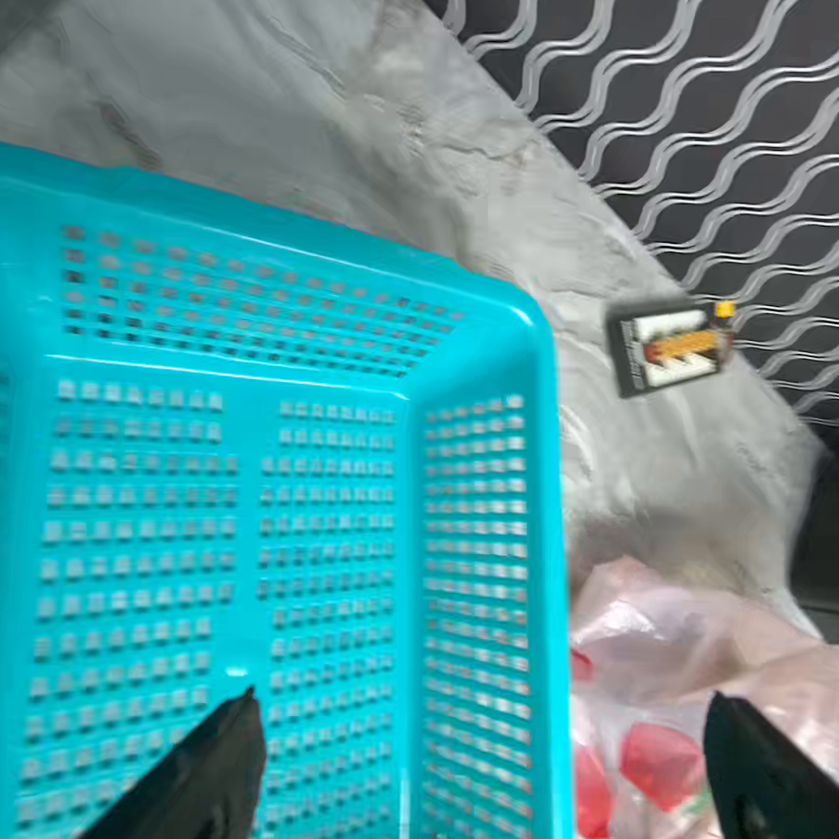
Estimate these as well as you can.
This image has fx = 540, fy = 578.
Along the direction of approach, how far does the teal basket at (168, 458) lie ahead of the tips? Estimated 0.170 m.
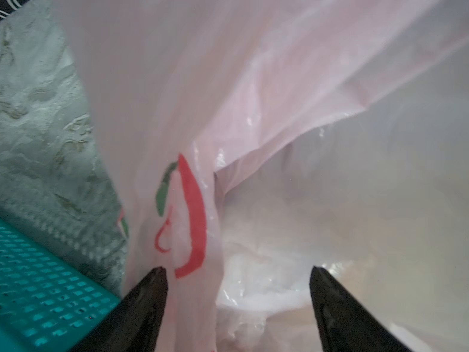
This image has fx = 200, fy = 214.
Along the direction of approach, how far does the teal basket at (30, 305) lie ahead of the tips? Estimated 0.026 m.
